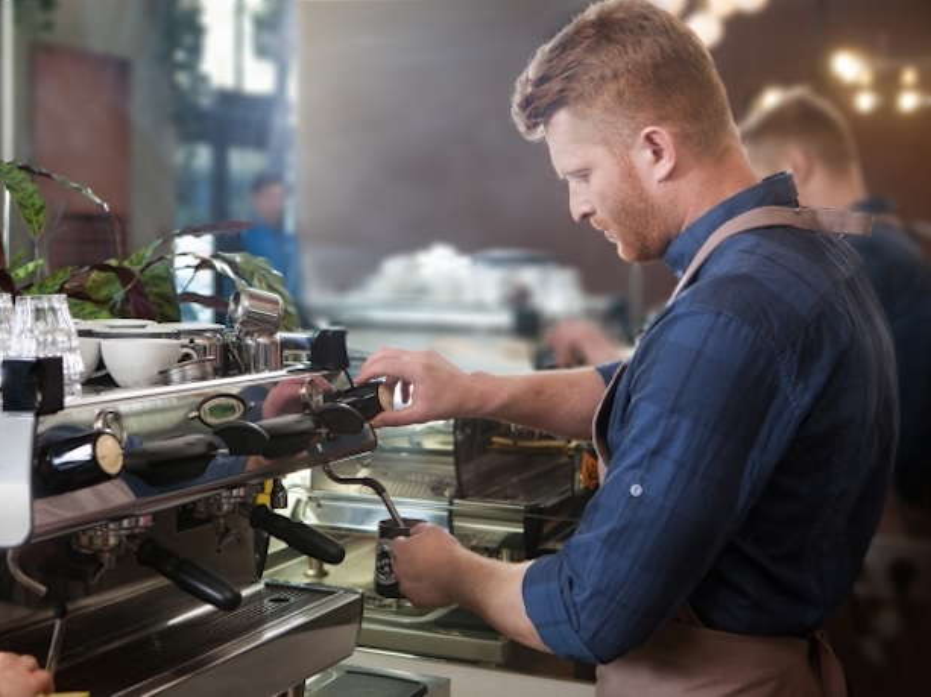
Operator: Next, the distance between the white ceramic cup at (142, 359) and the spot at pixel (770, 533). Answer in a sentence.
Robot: They're about 0.66 metres apart.
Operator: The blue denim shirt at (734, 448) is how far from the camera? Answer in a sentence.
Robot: It's roughly 1.90 metres from the lens.
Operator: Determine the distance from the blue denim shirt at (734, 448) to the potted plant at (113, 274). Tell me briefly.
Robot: 0.82 metres or so.
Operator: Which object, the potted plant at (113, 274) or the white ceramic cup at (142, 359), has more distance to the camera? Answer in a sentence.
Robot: The potted plant, it's more distant.
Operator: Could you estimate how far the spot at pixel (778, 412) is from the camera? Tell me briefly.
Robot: 1.92 metres or so.
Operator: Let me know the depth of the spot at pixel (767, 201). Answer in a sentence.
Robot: The spot at pixel (767, 201) sits about 2.09 metres away.
